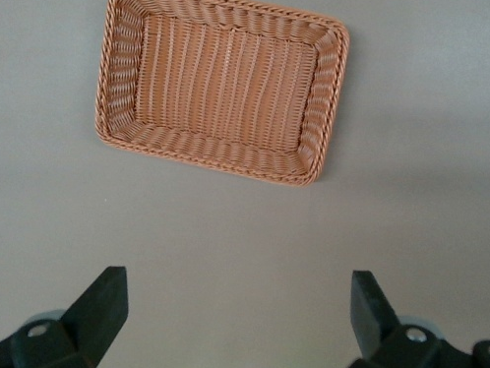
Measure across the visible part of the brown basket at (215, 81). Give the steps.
Real span ≈ 34.1 cm
Edge pixels: (102, 58), (336, 106)
Apparent span = sqrt((336 - 102)^2 + (106 - 58)^2) = 239 px
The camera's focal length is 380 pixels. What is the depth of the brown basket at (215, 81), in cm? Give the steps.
Depth = focal length * real span / apparent span = 380 * 34.1 / 239 = 54.2 cm
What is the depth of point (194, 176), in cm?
62.9
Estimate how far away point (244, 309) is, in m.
0.66
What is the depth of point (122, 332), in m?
0.68
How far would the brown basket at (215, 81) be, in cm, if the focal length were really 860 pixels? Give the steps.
Depth = focal length * real span / apparent span = 860 * 34.1 / 239 = 122.7 cm
